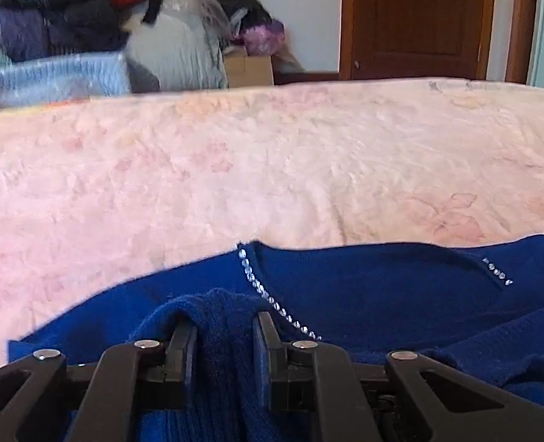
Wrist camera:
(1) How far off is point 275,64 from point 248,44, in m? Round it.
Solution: About 0.29 meters
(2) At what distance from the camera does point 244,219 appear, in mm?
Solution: About 386 millimeters
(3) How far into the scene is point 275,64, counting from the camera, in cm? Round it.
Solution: About 219 centimeters
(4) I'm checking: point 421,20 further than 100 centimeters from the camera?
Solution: Yes
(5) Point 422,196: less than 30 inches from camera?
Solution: Yes
